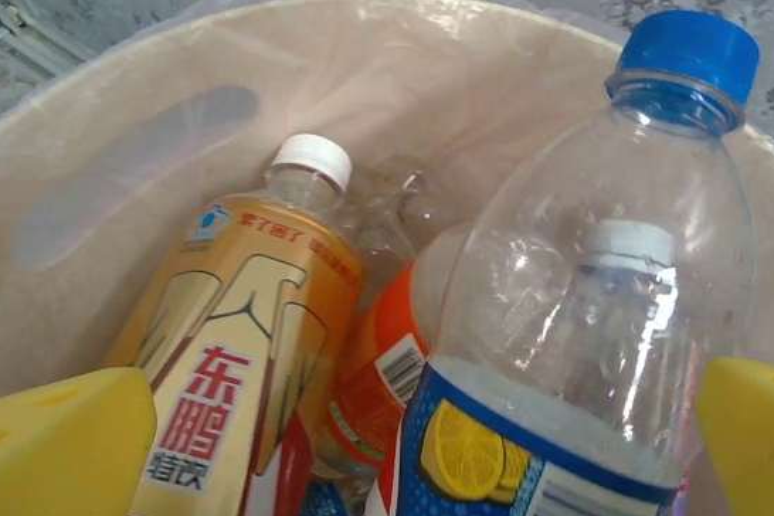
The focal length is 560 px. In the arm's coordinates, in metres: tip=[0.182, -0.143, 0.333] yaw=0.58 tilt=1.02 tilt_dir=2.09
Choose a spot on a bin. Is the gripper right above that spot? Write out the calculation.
Bin: pixel (85, 180)
Where the gripper would land: (415, 416)
Gap right in the picture ≈ -0.095 m
Gap up in the picture ≈ 0.068 m
Picture right, in the arm's axes = (cos(yaw), sin(yaw)) = (cos(0.58), sin(0.58)) = (0.836, 0.548)
Picture up, in the arm's axes = (-sin(yaw), cos(yaw)) = (-0.548, 0.836)
Move = gap right × picture right + gap up × picture up = -0.095 × (0.836, 0.548) + 0.068 × (-0.548, 0.836) = (-0.117, 0.005) m
Goal = tip + move = (0.182, -0.143) + (-0.117, 0.005) = (0.065, -0.138) m
Distance to move = √((-0.117)² + 0.005²) = 0.117 m
Lined up (within 0.02 m)? 0.117 ≥ 0.02, so no
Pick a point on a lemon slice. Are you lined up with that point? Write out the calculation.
Lemon slice: pixel (464, 457)
Where the gripper would land: (415, 416)
Gap right in the picture ≈ 0.008 m
Gap up in the picture ≈ -0.008 m
Picture right, in the arm's axes = (cos(yaw), sin(yaw)) = (cos(0.58), sin(0.58)) = (0.836, 0.548)
Picture up, in the arm's axes = (-sin(yaw), cos(yaw)) = (-0.548, 0.836)
Move = gap right × picture right + gap up × picture up = 0.008 × (0.836, 0.548) + (-0.008) × (-0.548, 0.836) = (0.011, -0.002) m
Goal = tip + move = (0.182, -0.143) + (0.011, -0.002) = (0.193, -0.145) m
Distance to move = √(0.011² + (-0.002)²) = 0.011 m
Lined up (within 0.02 m)? 0.011 < 0.02, so yes
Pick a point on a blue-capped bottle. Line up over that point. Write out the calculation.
Blue-capped bottle: pixel (603, 278)
Where the gripper would land: (415, 416)
Gap right in the picture ≈ 0.037 m
Gap up in the picture ≈ 0.024 m
Picture right, in the arm's axes = (cos(yaw), sin(yaw)) = (cos(0.58), sin(0.58)) = (0.836, 0.548)
Picture up, in the arm's axes = (-sin(yaw), cos(yaw)) = (-0.548, 0.836)
Move = gap right × picture right + gap up × picture up = 0.037 × (0.836, 0.548) + 0.024 × (-0.548, 0.836) = (0.018, 0.040) m
Goal = tip + move = (0.182, -0.143) + (0.018, 0.040) = (0.200, -0.103) m
Distance to move = √(0.018² + 0.040²) = 0.044 m
Lined up before moving (within 0.02 m)? 0.044 ≥ 0.02, so no
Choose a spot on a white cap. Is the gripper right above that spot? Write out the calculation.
White cap: pixel (315, 152)
Where the gripper would land: (415, 416)
Gap right in the picture ≈ -0.033 m
Gap up in the picture ≈ 0.098 m
Picture right, in the arm's axes = (cos(yaw), sin(yaw)) = (cos(0.58), sin(0.58)) = (0.836, 0.548)
Picture up, in the arm's axes = (-sin(yaw), cos(yaw)) = (-0.548, 0.836)
Move = gap right × picture right + gap up × picture up = -0.033 × (0.836, 0.548) + 0.098 × (-0.548, 0.836) = (-0.081, 0.064) m
Goal = tip + move = (0.182, -0.143) + (-0.081, 0.064) = (0.101, -0.079) m
Distance to move = √((-0.081)² + 0.064²) = 0.103 m
Lined up (within 0.02 m)? 0.103 ≥ 0.02, so no
